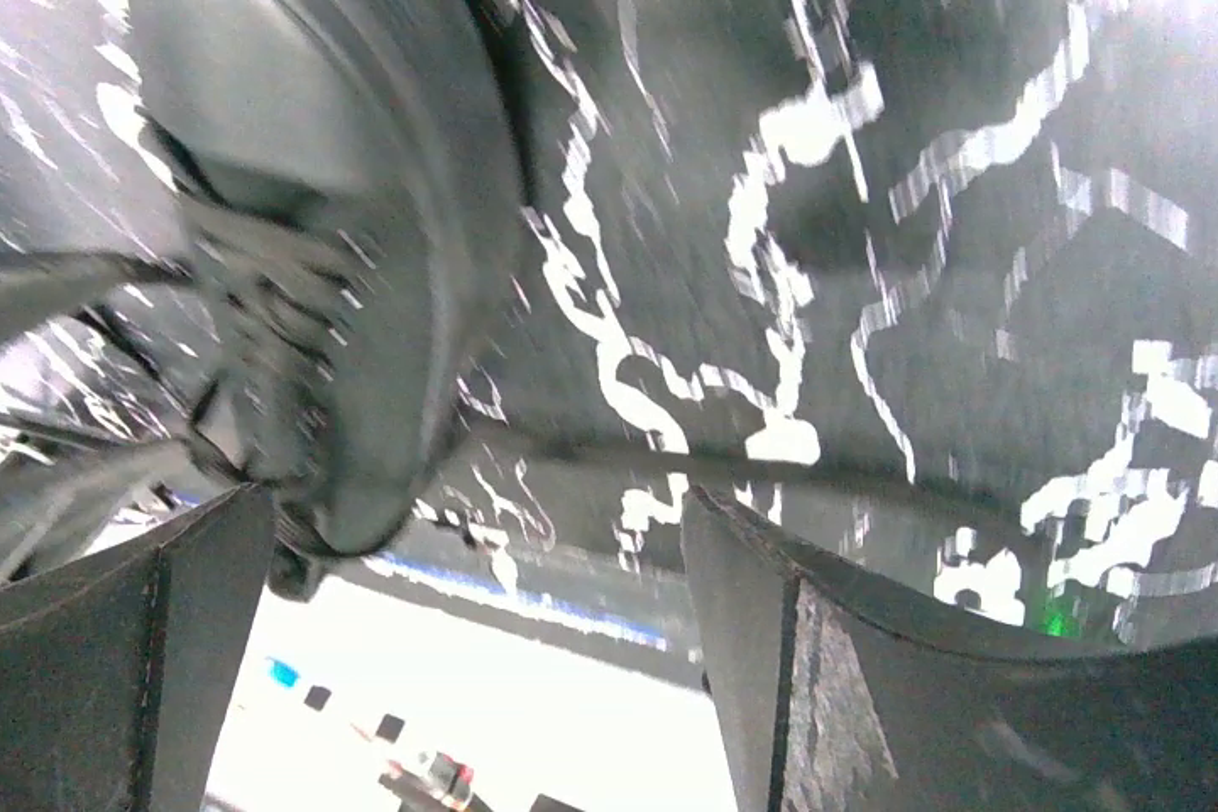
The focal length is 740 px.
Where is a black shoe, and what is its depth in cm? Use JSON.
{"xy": [329, 114], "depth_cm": 13.4}
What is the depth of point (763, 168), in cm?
15.4
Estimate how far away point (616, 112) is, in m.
0.158
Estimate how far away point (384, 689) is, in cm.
72.9
